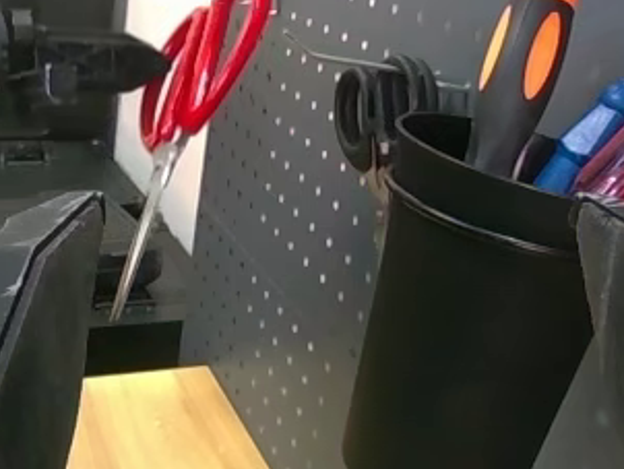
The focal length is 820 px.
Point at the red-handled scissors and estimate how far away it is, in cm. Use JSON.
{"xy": [195, 87], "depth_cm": 34.9}
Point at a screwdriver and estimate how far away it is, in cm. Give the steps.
Location: (525, 50)
Endpoints: (483, 61), (554, 84)
Span in pixels = √((554 - 483)² + (84 - 61)²) = 75 px
Actual span ≈ 2.4 cm
Depth = focal length × actual span / span in pixels = 820 × 2.4 / 75 = 26.2 cm
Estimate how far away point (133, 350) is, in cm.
96.7
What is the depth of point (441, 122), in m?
0.282
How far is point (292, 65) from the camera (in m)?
0.550
